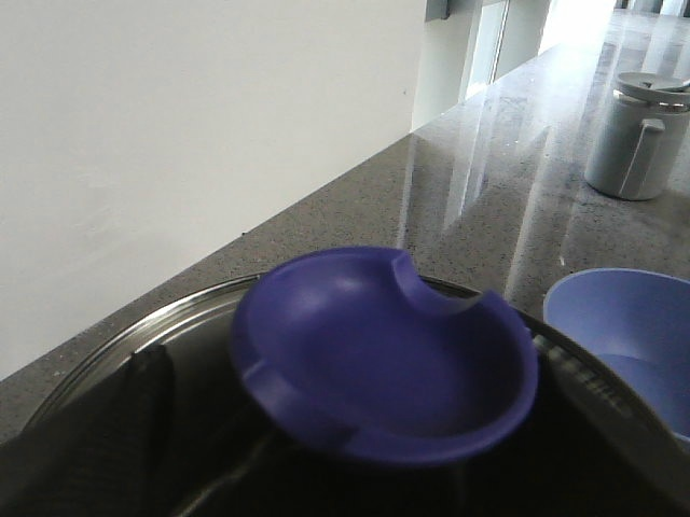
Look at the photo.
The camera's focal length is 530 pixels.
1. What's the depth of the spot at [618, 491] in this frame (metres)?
0.080 metres or so.
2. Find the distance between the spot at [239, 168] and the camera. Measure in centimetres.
Maybe 44.7 centimetres.
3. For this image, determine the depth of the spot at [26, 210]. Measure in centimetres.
I'd say 30.3 centimetres.
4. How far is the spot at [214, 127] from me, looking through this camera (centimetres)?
Its depth is about 40.4 centimetres.
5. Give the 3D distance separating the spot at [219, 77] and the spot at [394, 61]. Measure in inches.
I get 11.0 inches.
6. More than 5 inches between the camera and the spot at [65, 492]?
no
